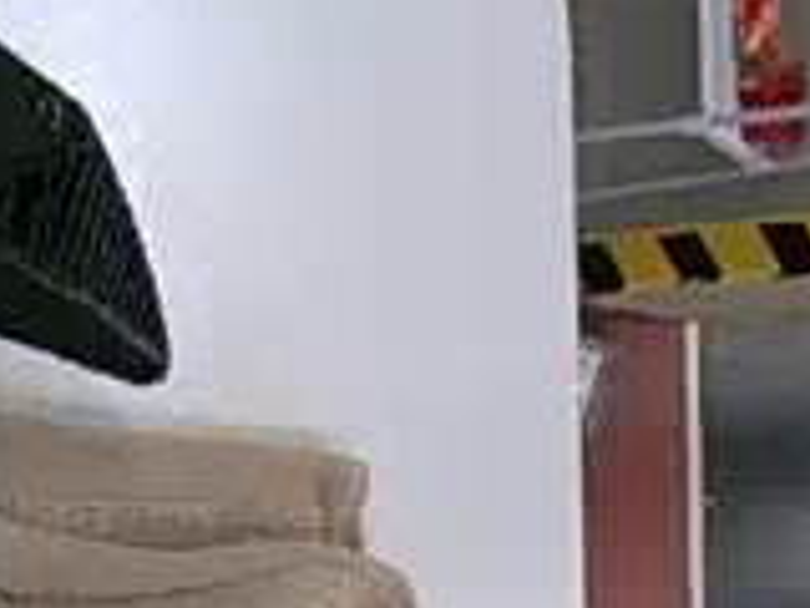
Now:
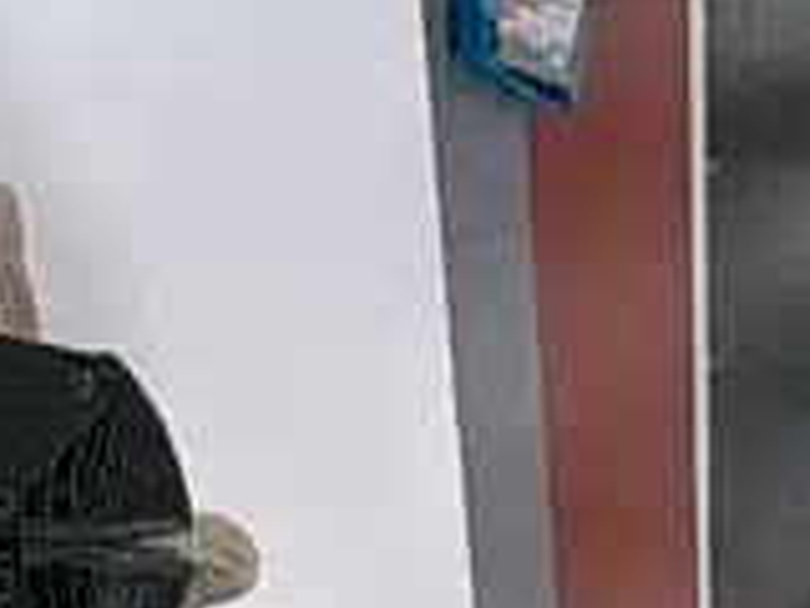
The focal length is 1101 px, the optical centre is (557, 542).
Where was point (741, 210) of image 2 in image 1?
[732, 540]
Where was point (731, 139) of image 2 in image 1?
[722, 477]
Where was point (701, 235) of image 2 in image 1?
[698, 564]
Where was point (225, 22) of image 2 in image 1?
[461, 463]
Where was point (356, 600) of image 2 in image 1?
out of view
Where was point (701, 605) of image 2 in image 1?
out of view
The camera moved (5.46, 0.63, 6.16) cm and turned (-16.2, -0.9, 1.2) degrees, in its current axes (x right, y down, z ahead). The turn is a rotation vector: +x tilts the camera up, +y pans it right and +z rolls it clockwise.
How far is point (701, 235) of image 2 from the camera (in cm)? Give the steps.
Match in image 1: (698, 564)
Lens distortion: small
Corrected for the turn = (698, 564) rotated by (16.2, 0.9, -1.2) degrees = (718, 242)
Disparity in x = 718 - 701 = 17 px
Pixels from centre = 718 - 557 = 161 px
Depth = (focal length * move right - pixels from centre * move ahead) / disparity = (1101 * 5.46 - 161 * 6.16) / 17 = (6011.46 - 991.76) / 17 = 5019.7 / 17 = 295.3 cm
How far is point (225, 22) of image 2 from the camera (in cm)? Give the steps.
Match in image 1: (461, 463)
Lens distortion: small
Corrected for the turn = (461, 463) rotated by (16.2, 0.9, -1.2) degrees = (468, 137)
Disparity in x = 468 - 225 = 243 px
Pixels from centre = 468 - 557 = -89 px
Depth = (focal length * move right - pixels from centre * move ahead) / disparity = (1101 * 5.46 - (-89) * 6.16) / 243 = (6011.46 - (-548.24)) / 243 = 6559.7 / 243 = 27.0 cm
